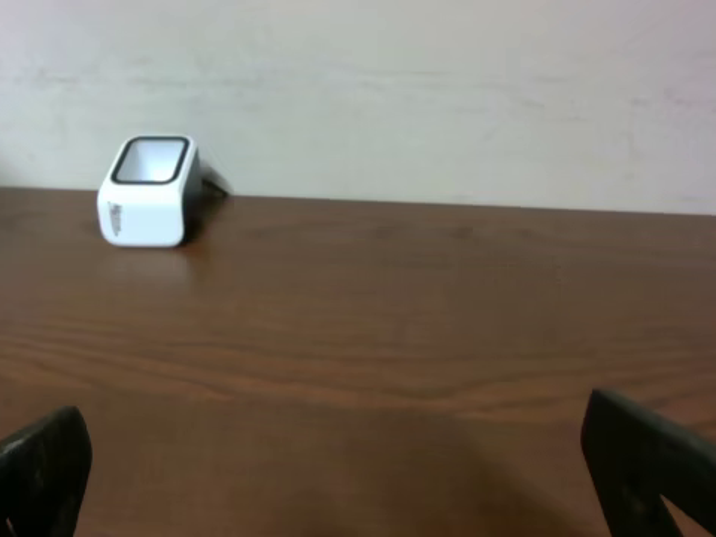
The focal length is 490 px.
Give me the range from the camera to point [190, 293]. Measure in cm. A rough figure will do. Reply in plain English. The camera sees point [190, 293] at a depth of 43 cm.
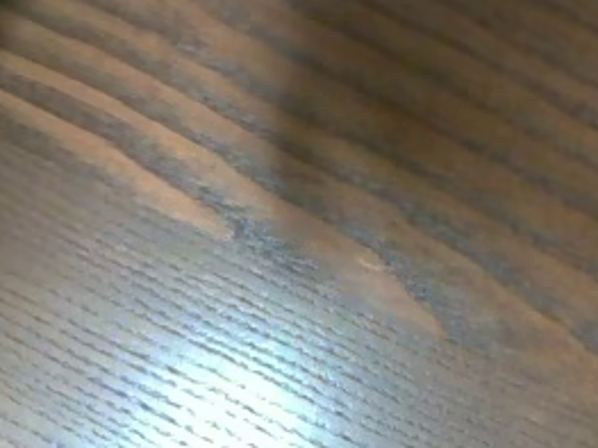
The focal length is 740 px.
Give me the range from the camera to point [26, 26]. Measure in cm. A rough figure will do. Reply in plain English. The camera sees point [26, 26] at a depth of 20 cm.
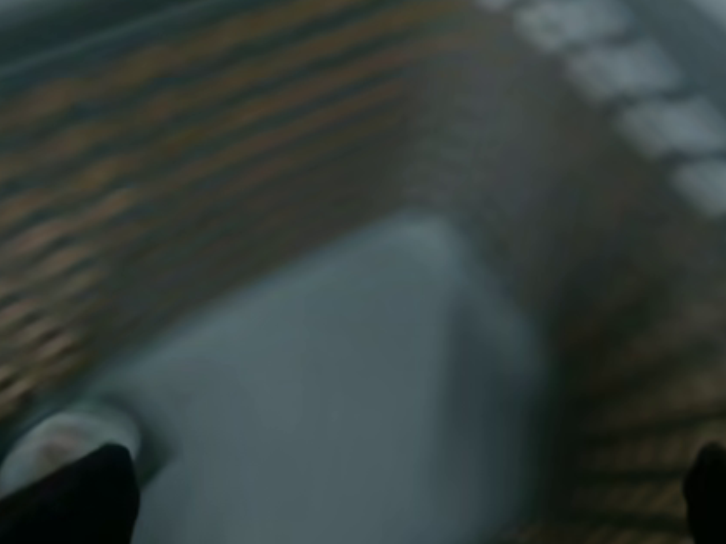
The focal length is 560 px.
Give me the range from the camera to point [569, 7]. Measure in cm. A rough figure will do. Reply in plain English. The camera sees point [569, 7] at a depth of 26 cm.
